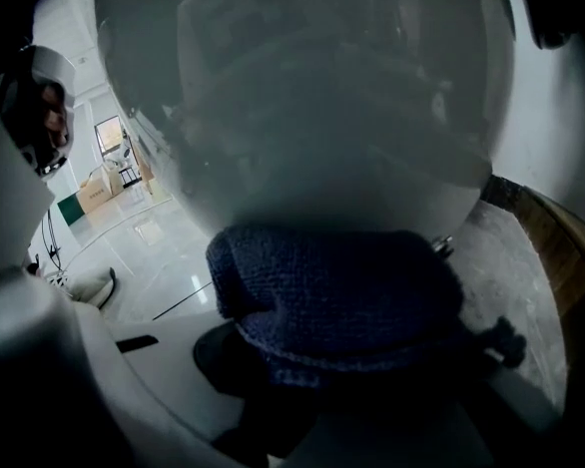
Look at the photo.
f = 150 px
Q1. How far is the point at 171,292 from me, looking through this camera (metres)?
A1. ~0.200 m

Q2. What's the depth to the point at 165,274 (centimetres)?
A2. ~22.0 cm

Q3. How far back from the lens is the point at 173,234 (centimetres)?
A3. ~32.7 cm

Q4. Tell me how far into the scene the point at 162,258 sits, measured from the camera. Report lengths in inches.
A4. ~9.9 in

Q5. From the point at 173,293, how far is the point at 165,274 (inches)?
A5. ~1.8 in

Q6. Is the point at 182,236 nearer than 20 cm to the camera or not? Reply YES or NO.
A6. NO

